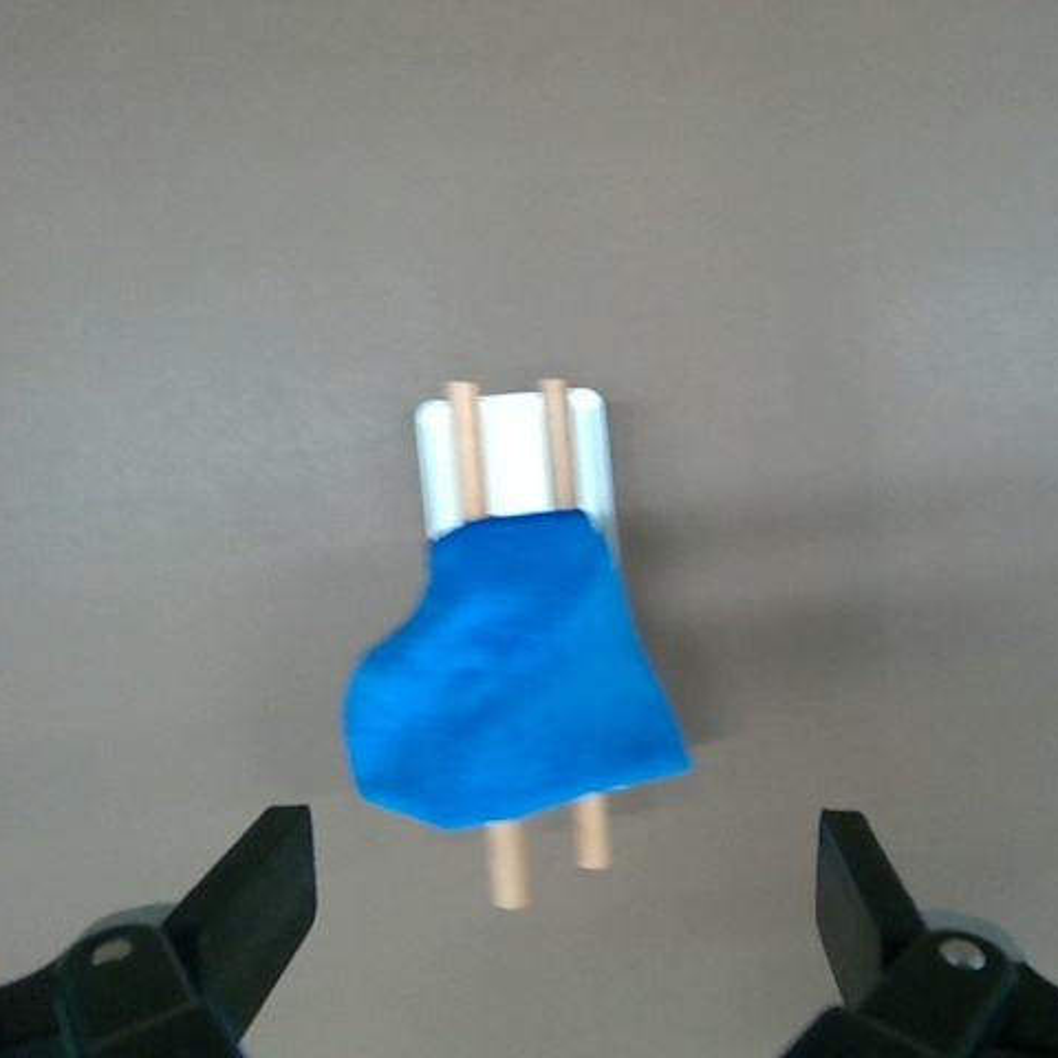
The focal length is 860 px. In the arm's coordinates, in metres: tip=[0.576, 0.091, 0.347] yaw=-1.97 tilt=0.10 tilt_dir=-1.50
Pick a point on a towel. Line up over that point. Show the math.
Towel: pixel (508, 706)
Spot straight below the gripper: (552, 662)
Offset right in the image: about -0.020 m
Offset up in the image: about -0.018 m
Image right, in the arm's axes = (cos(yaw), sin(yaw)) = (cos(-1.97), sin(-1.97)) = (-0.389, -0.921)
Image up, in the arm's axes = (-sin(yaw), cos(yaw)) = (0.921, -0.389)
Move = offset right * image right + offset up * image up = -0.020 * (-0.389, -0.921) + (-0.018) * (0.921, -0.389) = (-0.009, 0.025) m
Goal = tip + move = (0.576, 0.091) + (-0.009, 0.025) = (0.567, 0.116) m
Length of the move = sqrt((-0.009)^2 + 0.025^2) = 0.027 m
Already lined up (within 0.02 m)? 0.027 >= 0.02, so no
